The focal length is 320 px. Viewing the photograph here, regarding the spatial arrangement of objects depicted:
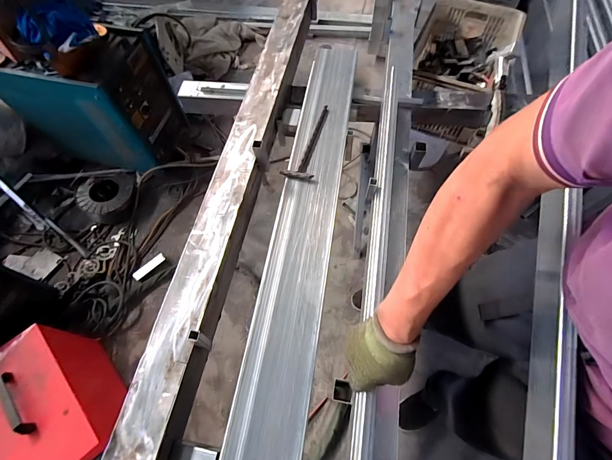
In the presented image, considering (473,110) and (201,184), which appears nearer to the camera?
(473,110)

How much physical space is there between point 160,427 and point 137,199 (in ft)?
4.300

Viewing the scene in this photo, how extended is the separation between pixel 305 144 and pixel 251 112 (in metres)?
0.186

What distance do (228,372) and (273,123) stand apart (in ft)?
3.183

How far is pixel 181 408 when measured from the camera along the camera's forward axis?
0.601 meters

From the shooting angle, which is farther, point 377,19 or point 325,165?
point 377,19

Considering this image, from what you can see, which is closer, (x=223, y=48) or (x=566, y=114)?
(x=566, y=114)

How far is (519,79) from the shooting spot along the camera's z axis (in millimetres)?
1662

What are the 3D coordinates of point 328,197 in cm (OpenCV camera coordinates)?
(5.8, -8.4, 82.2)

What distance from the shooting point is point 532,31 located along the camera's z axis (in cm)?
160.1

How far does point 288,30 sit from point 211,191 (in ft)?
2.212

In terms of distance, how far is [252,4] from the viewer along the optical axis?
2.395 metres

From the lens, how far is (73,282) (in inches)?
55.67

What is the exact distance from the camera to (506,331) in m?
0.571

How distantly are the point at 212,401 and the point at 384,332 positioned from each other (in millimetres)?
1080

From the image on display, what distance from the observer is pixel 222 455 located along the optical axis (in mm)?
587

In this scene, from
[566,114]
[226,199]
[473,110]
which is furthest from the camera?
[473,110]

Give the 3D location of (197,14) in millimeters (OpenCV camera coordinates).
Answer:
(-761, -1512, 2256)

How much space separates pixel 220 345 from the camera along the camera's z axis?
4.266 ft

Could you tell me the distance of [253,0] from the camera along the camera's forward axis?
2.415 metres

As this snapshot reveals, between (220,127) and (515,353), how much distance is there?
5.612 ft

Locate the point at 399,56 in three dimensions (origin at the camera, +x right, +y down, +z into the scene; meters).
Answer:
(0.303, -0.562, 1.040)

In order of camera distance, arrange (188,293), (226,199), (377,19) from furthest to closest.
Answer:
(377,19), (226,199), (188,293)
